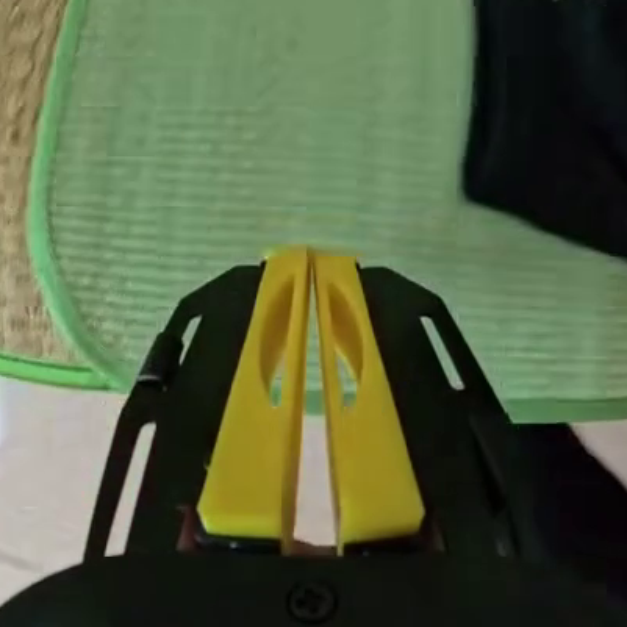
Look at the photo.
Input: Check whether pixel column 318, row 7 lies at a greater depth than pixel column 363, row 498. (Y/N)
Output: Y.
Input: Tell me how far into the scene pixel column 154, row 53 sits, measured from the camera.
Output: I'd say 20.2 cm.
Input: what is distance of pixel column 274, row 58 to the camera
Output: The camera is 20.6 cm from pixel column 274, row 58.
